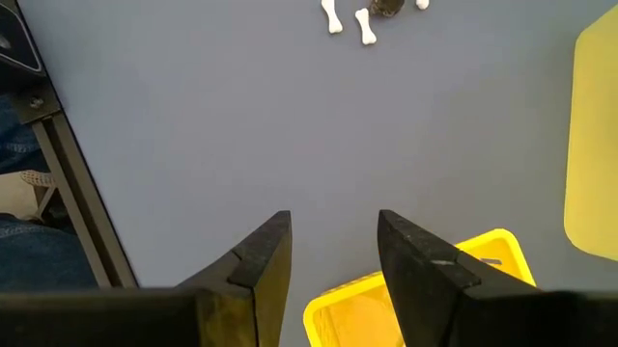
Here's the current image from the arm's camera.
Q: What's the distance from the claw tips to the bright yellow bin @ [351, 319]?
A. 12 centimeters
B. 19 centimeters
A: A
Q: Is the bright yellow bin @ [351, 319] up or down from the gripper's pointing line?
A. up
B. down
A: B
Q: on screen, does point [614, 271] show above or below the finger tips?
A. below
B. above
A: A
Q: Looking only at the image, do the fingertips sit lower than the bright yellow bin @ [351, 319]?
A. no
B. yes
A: A
